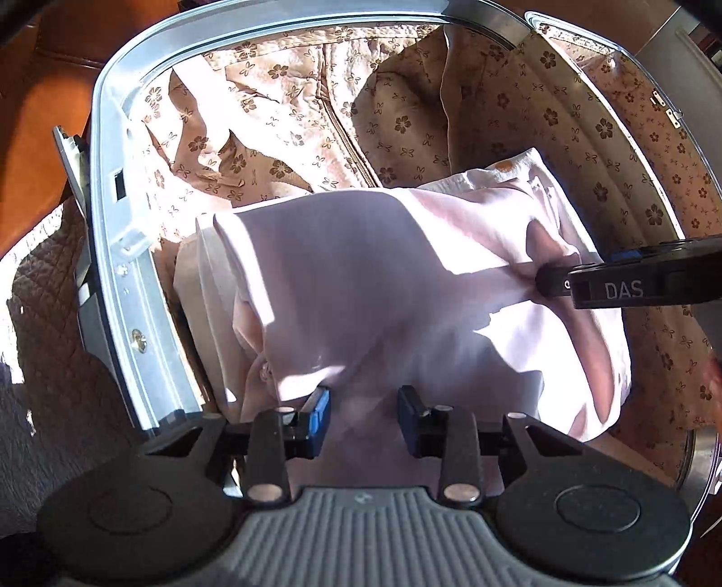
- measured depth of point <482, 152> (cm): 29
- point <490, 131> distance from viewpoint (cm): 28
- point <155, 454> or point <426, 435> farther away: point <426, 435>
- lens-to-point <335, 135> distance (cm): 26
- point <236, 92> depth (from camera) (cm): 21
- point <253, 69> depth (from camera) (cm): 20
